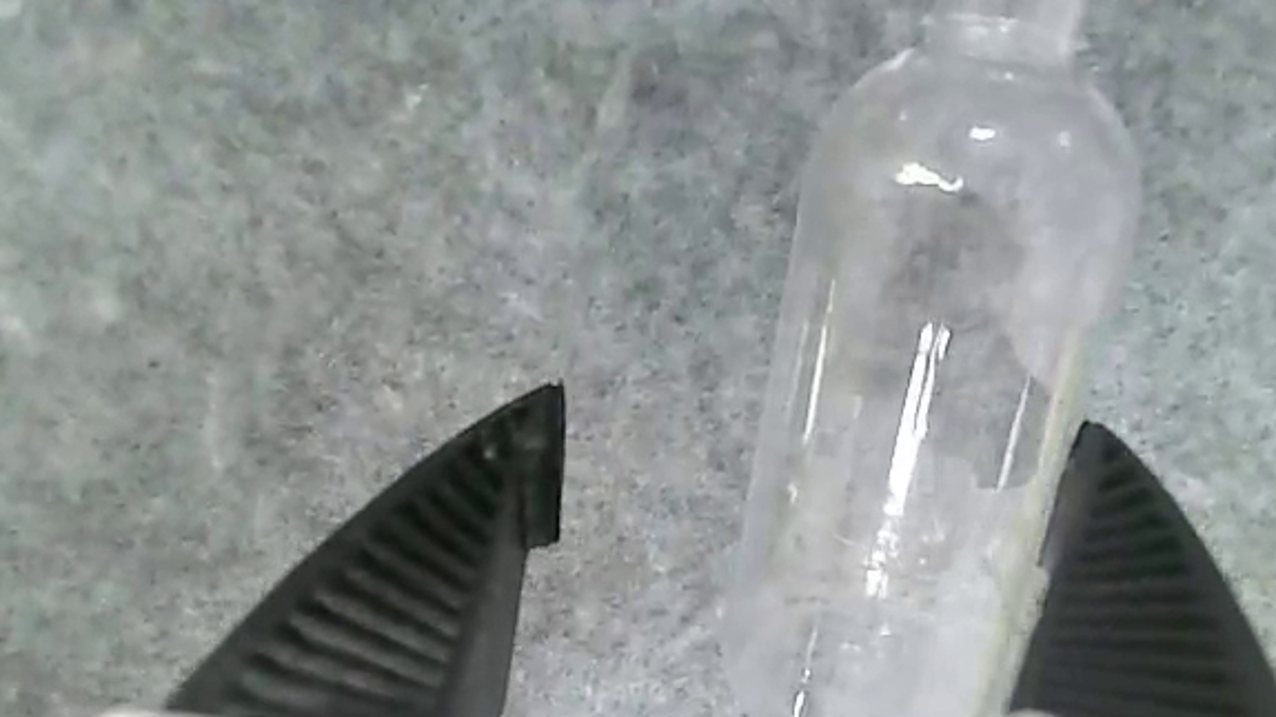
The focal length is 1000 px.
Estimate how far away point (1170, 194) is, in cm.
16.1
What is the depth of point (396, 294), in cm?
14.9
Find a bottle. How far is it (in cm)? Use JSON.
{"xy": [968, 207], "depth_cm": 14.9}
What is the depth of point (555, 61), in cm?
14.1
